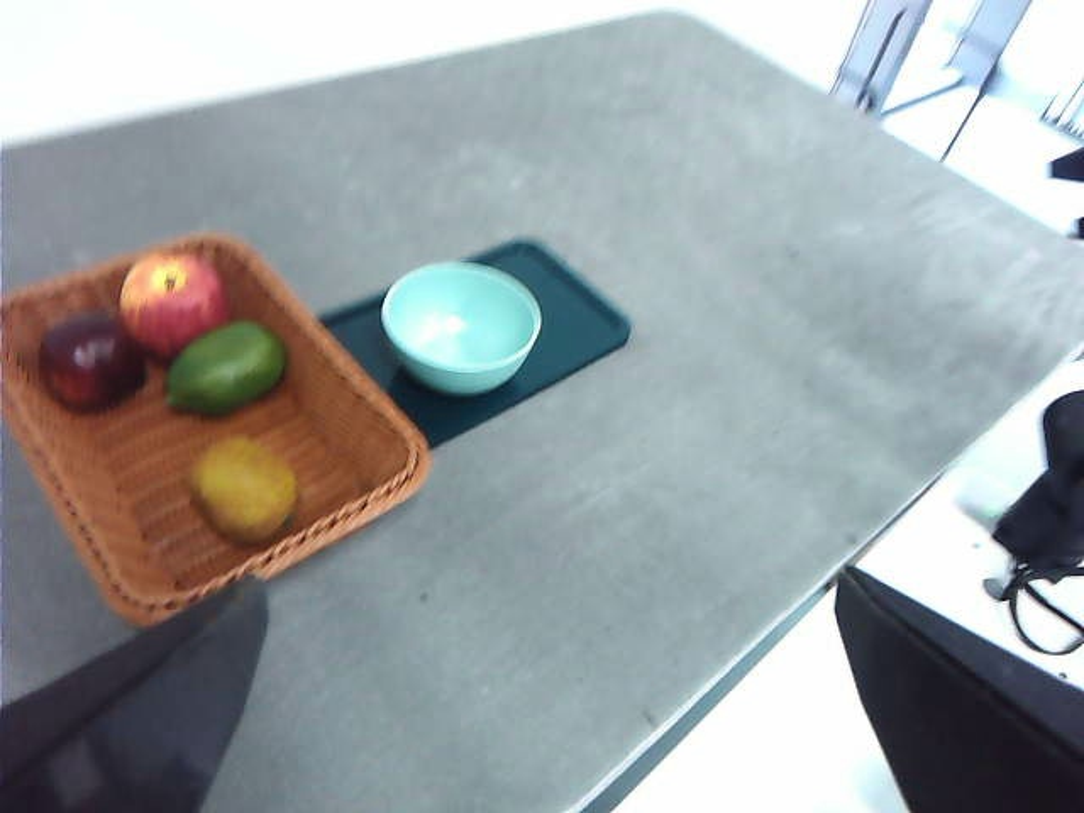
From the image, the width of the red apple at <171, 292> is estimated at 2.8 in.
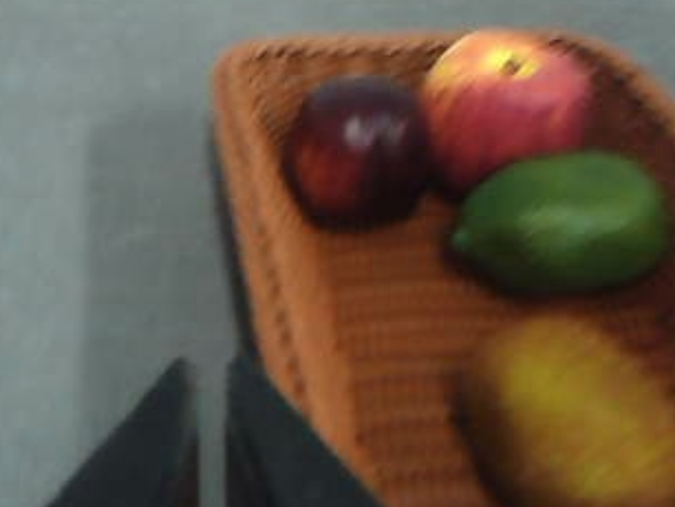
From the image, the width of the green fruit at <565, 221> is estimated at 2.1 in.
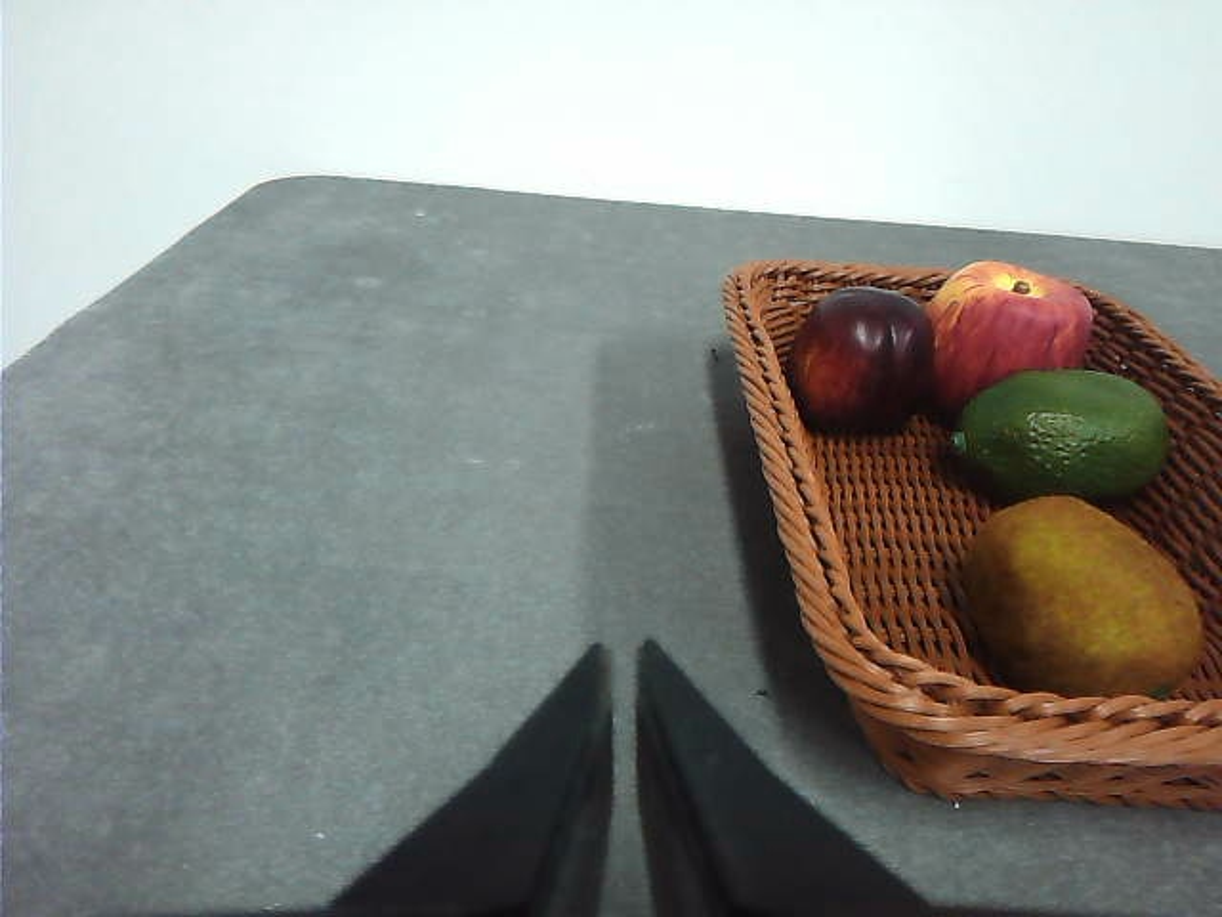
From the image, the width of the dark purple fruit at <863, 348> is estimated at 2.4 in.
